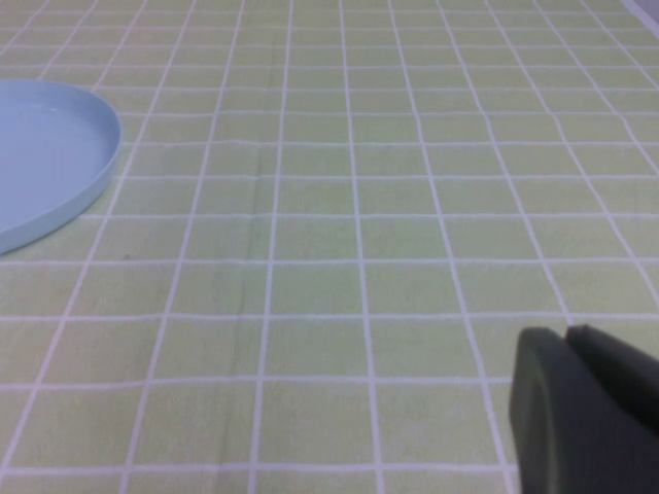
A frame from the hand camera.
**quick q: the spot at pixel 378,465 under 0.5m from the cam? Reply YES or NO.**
YES

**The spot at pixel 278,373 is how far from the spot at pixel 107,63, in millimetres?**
approx 360mm

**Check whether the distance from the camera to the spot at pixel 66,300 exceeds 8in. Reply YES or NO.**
YES

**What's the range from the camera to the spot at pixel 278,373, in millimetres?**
I'd estimate 284mm.

